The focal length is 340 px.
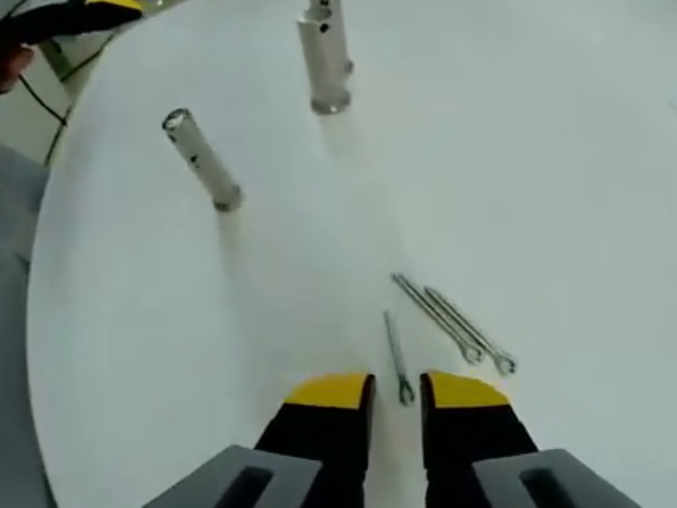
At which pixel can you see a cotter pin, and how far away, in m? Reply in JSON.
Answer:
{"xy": [398, 356], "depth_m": 0.131}

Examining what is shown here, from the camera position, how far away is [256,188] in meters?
0.18

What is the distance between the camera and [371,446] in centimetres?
11.9

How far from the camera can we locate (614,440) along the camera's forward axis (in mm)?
95

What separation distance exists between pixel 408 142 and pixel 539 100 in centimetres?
10.3

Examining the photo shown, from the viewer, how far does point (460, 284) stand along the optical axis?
140 mm

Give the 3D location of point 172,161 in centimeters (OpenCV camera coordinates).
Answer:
(-11.4, -5.9, 20.0)

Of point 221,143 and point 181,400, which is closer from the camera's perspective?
point 181,400

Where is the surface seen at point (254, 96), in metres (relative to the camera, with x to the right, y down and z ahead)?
(-0.062, -0.109, 0.214)

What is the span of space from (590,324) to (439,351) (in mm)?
74

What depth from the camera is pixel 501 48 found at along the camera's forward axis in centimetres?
20.6

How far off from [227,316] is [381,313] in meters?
0.07

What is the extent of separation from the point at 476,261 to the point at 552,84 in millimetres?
159

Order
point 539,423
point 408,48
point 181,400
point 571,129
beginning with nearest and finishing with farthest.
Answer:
point 539,423
point 181,400
point 571,129
point 408,48

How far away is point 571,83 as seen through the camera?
183 mm

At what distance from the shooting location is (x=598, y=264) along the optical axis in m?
0.13

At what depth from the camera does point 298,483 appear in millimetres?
58

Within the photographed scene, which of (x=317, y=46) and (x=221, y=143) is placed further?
(x=221, y=143)
